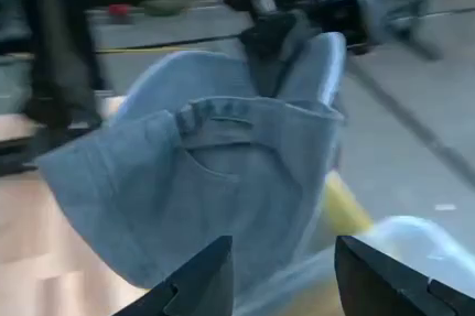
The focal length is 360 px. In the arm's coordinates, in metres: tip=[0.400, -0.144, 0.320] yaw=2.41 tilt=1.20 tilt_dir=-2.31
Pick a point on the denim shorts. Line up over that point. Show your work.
Denim shorts: pixel (191, 177)
Spot straight below the gripper: below the picture
Gap right in the picture ~ -0.057 m
Gap up in the picture ~ 0.129 m
Picture right, in the arm's axes = (cos(yaw), sin(yaw)) = (cos(2.41), sin(2.41)) = (-0.744, 0.668)
Picture up, in the arm's axes = (-sin(yaw), cos(yaw)) = (-0.668, -0.744)
Move = gap right * picture right + gap up * picture up = -0.057 * (-0.744, 0.668) + 0.129 * (-0.668, -0.744) = (-0.044, -0.134) m
Target = tip + move = (0.400, -0.144) + (-0.044, -0.134) = (0.356, -0.278) m
Distance to move = sqrt((-0.044)**2 + (-0.134)**2) = 0.141 m
Already lined up (within 0.02 m)? 0.141 >= 0.02, so no
